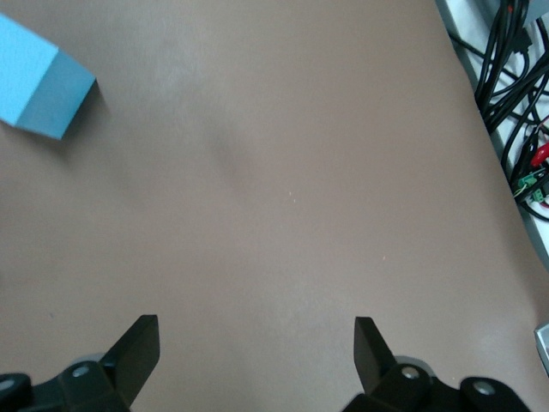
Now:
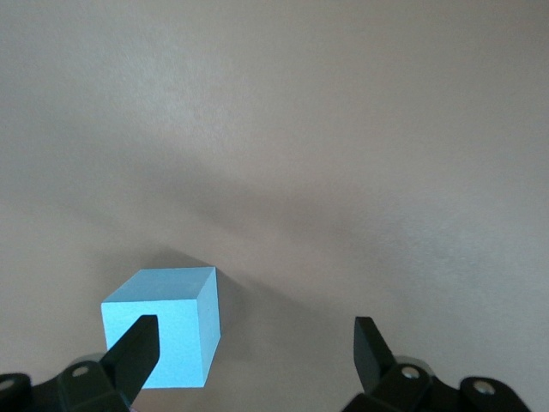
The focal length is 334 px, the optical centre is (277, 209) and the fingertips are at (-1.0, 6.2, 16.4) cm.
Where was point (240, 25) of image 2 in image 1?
out of view
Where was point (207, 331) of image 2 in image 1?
[50, 103]
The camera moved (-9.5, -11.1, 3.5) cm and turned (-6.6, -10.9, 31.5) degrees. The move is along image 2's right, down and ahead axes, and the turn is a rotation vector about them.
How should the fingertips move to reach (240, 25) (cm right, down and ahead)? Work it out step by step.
Match in image 1: out of view, so can't triangulate
Estimated depth ~ 23.3 cm
Right of the camera ~ -2.6 cm
Down from the camera ~ -13.0 cm
Offset = (right, down, depth) - fingertips = (-2.6, -13.0, 23.3) - (-1.0, 6.2, 16.4) = (-1.6, -19.2, 6.9) cm
Between the fingers? no
